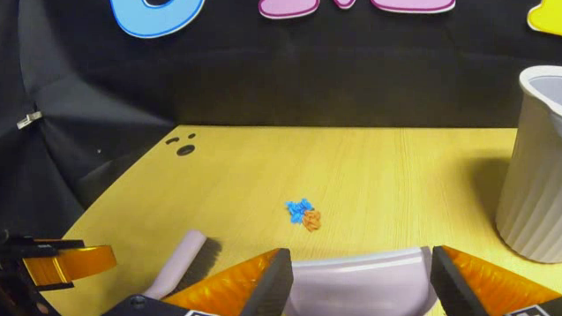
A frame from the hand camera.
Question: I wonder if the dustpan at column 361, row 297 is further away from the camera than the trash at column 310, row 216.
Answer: nope

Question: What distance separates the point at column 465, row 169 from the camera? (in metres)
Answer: 0.457 m

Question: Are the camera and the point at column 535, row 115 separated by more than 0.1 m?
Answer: yep

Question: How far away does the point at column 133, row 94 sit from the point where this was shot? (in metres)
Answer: 0.711 m

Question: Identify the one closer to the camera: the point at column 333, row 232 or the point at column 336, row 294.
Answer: the point at column 336, row 294

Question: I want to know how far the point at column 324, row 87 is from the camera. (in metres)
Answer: 0.564 m

